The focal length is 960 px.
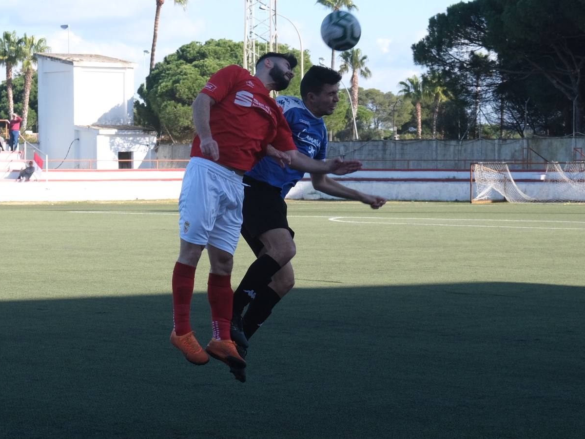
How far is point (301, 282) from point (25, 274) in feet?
10.7

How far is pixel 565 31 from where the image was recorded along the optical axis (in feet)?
150

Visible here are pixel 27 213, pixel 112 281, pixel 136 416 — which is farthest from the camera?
pixel 27 213

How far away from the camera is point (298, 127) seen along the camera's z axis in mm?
7005

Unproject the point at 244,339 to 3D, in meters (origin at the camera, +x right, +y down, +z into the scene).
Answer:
(-0.30, 0.75, 6.08)

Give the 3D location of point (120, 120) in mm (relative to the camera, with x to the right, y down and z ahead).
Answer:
(-11827, -6775, 66006)

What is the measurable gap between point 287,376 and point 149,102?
64.4 metres

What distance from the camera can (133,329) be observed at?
7.29 metres

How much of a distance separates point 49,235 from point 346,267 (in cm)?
806

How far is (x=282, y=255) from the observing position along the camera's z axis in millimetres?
6527

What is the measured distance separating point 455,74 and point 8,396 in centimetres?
5000

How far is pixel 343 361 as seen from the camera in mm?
6133

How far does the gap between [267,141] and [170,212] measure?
22742mm

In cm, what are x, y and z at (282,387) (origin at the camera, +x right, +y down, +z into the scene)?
(-6, 93, 536)

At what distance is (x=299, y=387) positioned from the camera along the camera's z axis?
17.6 feet

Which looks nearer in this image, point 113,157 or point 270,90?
point 270,90

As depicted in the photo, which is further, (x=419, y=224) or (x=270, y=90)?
(x=419, y=224)

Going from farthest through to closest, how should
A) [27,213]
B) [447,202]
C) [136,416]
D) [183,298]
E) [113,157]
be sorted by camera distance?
[113,157], [447,202], [27,213], [183,298], [136,416]

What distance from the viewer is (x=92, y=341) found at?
22.1 ft

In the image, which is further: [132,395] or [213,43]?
[213,43]

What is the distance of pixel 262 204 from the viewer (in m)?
6.63

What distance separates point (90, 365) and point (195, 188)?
1.26 m

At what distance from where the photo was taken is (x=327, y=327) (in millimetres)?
7531
